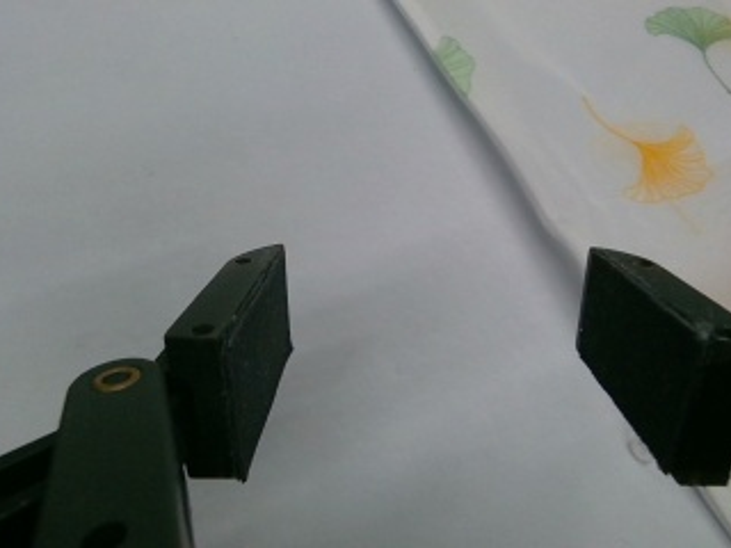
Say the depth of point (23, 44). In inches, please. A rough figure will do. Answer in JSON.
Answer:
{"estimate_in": 7}
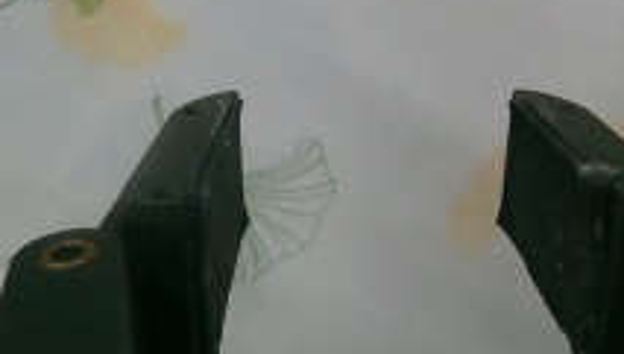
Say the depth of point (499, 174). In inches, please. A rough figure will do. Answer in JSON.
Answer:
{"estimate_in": 6}
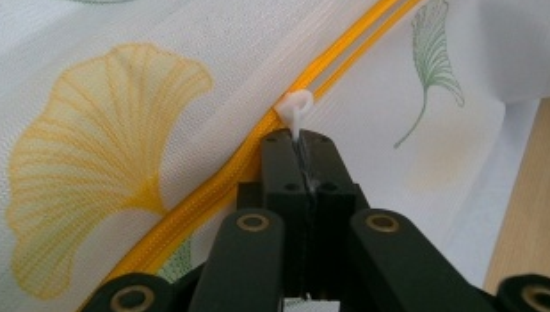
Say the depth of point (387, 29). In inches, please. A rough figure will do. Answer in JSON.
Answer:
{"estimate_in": 7}
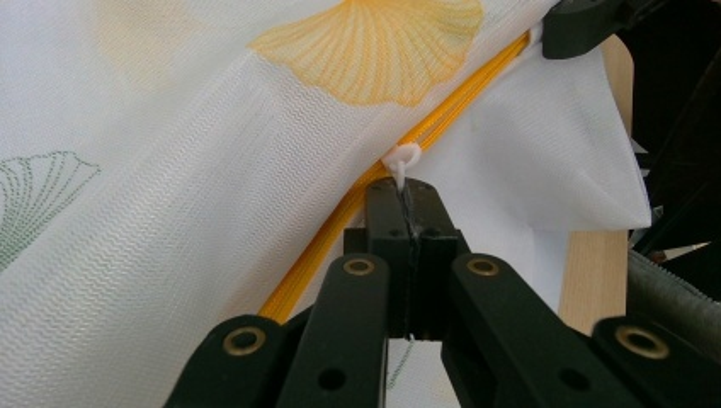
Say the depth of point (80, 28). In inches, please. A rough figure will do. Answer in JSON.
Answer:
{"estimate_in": 5}
